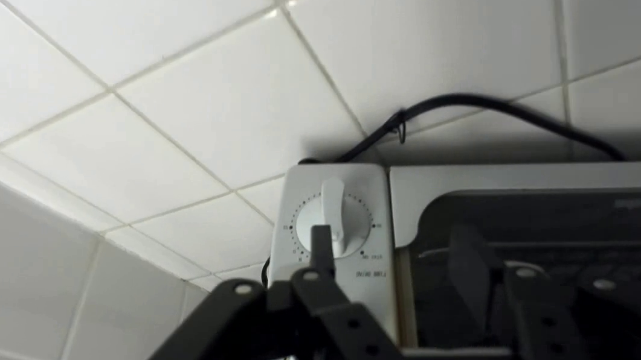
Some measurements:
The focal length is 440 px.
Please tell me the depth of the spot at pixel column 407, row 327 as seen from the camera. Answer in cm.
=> about 20.6cm
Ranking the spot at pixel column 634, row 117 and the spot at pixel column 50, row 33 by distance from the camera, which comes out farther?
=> the spot at pixel column 634, row 117
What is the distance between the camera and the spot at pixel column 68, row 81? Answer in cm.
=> about 23.7cm
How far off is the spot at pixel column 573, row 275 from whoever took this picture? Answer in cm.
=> about 24.7cm
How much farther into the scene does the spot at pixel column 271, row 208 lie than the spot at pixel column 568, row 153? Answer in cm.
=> about 5.5cm
